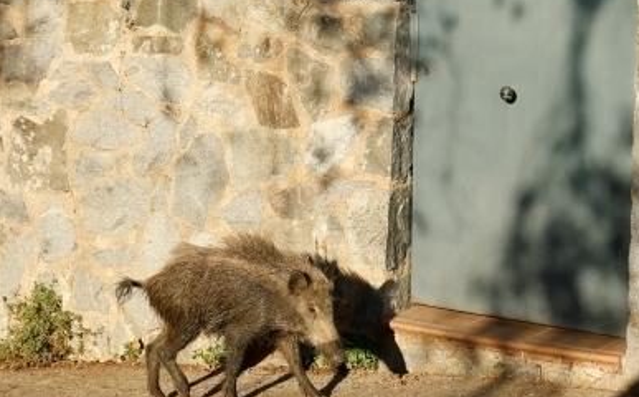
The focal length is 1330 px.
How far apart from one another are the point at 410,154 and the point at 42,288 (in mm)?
2548

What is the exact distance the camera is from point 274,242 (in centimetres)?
771

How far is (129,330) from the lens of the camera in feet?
26.9

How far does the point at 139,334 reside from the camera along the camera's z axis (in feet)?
26.8

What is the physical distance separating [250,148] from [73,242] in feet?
4.53

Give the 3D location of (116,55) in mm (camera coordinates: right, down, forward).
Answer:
(-1221, -863, 8082)

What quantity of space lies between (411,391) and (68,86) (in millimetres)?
2923

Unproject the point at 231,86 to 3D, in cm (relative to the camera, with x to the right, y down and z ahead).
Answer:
(-51, -65, 776)

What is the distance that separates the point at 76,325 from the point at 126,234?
27.0 inches

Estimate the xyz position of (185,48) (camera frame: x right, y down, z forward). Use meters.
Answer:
(-0.79, -0.88, 7.88)

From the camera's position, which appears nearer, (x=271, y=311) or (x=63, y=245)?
(x=271, y=311)

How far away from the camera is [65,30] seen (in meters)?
8.23

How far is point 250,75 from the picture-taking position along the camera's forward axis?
7.70m

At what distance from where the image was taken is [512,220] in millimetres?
7126

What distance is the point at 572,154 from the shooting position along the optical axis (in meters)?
6.89

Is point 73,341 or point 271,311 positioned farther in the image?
point 73,341

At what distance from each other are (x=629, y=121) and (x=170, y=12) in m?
2.84

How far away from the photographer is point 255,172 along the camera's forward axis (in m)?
7.72

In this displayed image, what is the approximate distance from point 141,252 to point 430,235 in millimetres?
1810

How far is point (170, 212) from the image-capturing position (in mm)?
7989
